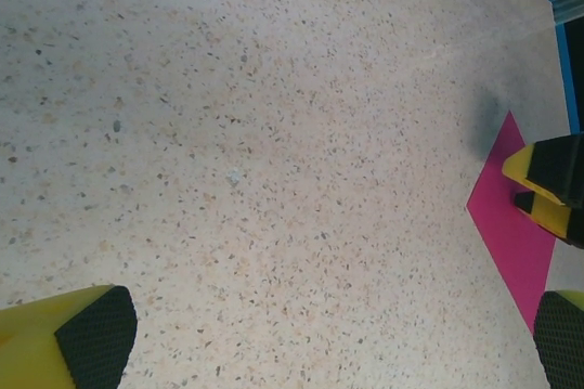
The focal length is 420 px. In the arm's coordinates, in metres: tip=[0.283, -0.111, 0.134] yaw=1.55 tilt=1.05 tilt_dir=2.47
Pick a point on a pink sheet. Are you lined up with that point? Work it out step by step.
Pink sheet: pixel (519, 245)
Where the gripper would land if lowered vertically: (121, 291)
Error right in the image ≈ 0.428 m
Error up in the image ≈ 0.043 m
Image right, in the arm's axes = (cos(yaw), sin(yaw)) = (cos(1.55), sin(1.55)) = (0.021, 1.000)
Image up, in the arm's axes = (-sin(yaw), cos(yaw)) = (-1.000, 0.021)
Move = error right × image right + error up × image up = 0.428 × (0.021, 1.000) + 0.043 × (-1.000, 0.021) = (-0.034, 0.429) m
Goal = tip + move = (0.283, -0.111) + (-0.034, 0.429) = (0.249, 0.318) m
Distance to move = √((-0.034)² + 0.429²) = 0.430 m
Lined up (within 0.02 m)? 0.430 ≥ 0.02, so no
